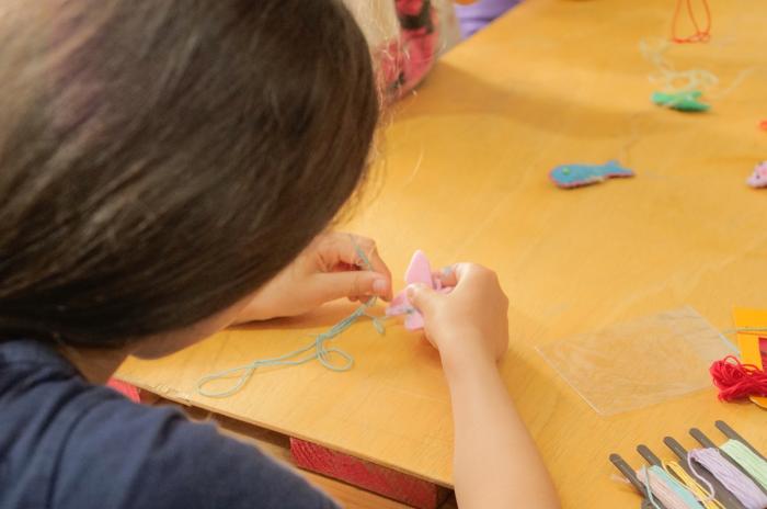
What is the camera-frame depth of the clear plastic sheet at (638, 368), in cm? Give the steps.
Edge pixels: (566, 383), (726, 337)
Actual size across the view ≈ 16.1 cm
Size in the image = √((726 − 566)² + (383 − 337)²) = 166 px
Focal length ≈ 950 px
Depth = focal length × actual size ÷ size in the image = 950 × 16.1 ÷ 166 = 92.1 cm
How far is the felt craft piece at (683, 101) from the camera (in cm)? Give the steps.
Edge pixels: (651, 102), (705, 102)
Actual size across the view ≈ 7.8 cm
Size in the image = 705 − 651 = 54 px
Depth = focal length × actual size ÷ size in the image = 950 × 7.8 ÷ 54 = 137.2 cm
